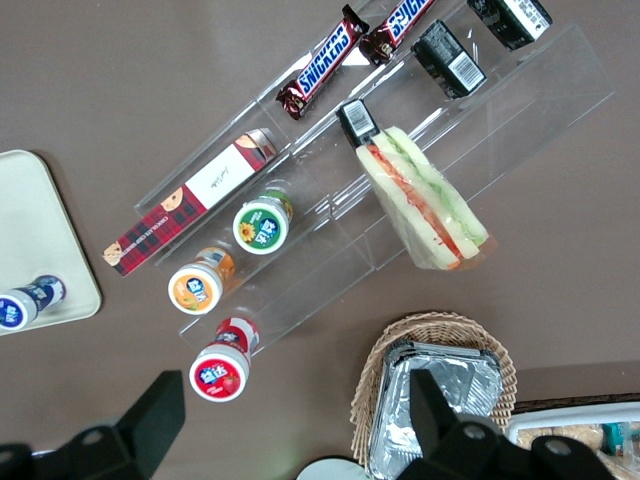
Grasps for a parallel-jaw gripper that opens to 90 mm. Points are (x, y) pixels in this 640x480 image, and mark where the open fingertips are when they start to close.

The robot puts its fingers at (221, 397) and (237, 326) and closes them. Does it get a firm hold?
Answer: Yes

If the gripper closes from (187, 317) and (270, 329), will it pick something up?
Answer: No

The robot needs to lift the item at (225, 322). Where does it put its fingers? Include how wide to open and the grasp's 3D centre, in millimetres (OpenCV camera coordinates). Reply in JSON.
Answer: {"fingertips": [[192, 345], [259, 376]], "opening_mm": 75, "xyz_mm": [-101, 124, 395]}

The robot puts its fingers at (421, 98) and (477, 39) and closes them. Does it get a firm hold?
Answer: Yes

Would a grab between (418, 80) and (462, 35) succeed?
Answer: Yes

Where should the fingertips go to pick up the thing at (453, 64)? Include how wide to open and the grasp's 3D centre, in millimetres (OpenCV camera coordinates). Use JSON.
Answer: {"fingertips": [[425, 89], [470, 46]], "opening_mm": 59, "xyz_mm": [127, -178, 394]}

